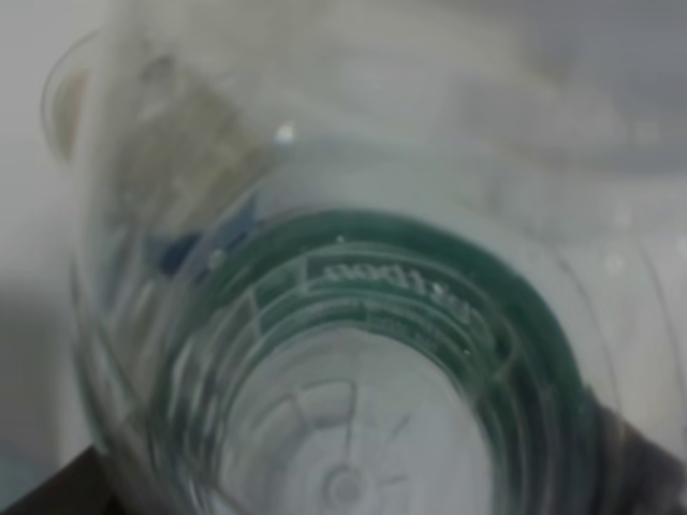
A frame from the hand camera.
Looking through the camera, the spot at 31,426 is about 30 centimeters away.
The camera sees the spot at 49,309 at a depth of 32 centimeters.
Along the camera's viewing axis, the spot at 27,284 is 33 centimeters out.
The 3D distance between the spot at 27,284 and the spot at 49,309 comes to 2 centimeters.
